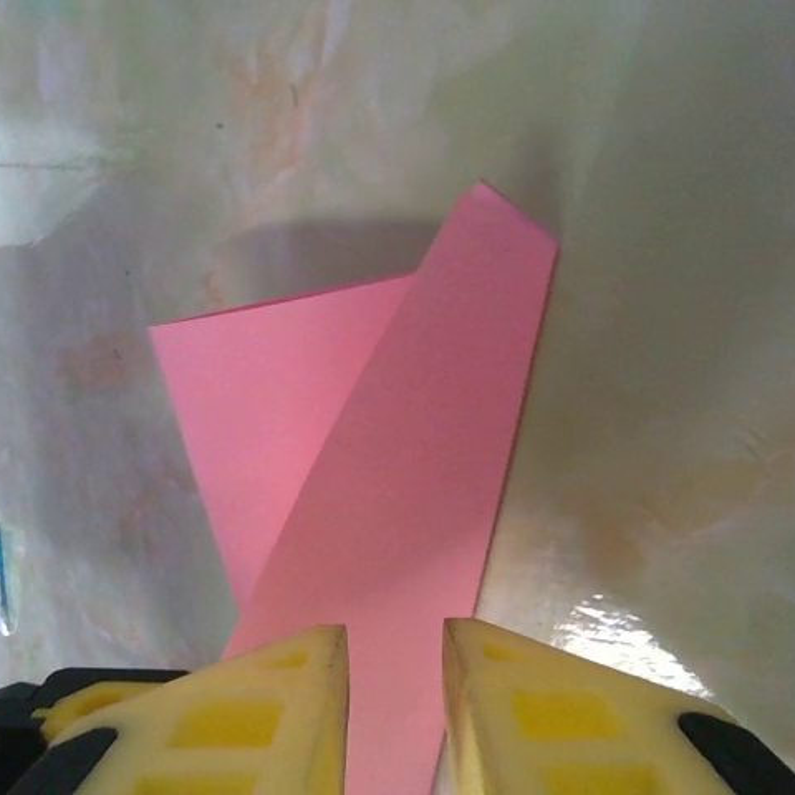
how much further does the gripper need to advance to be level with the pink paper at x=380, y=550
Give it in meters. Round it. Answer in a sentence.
In the pointing direction, the distance still to close between the jaws and the pink paper at x=380, y=550 is 0.03 m.
